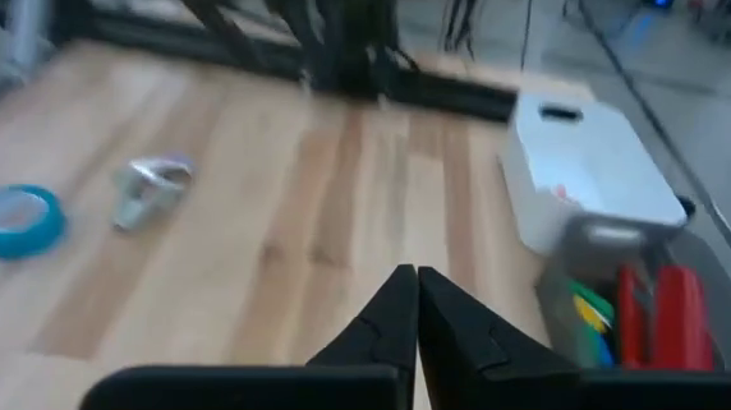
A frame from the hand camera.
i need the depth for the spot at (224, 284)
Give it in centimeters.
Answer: 35.4
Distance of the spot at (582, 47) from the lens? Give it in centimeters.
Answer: 299.2
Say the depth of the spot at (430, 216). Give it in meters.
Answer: 0.445
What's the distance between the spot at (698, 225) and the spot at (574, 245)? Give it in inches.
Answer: 78.2
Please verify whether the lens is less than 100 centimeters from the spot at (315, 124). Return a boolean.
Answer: True
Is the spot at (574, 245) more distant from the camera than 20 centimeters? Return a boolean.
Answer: True
